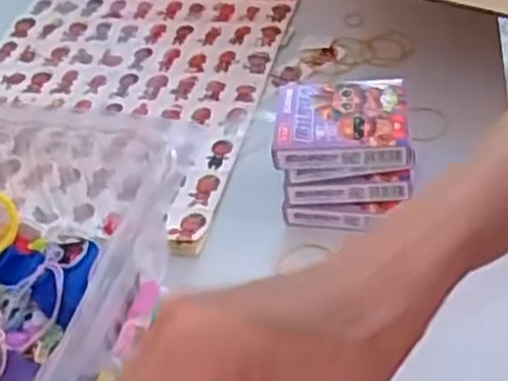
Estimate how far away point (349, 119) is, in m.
0.529
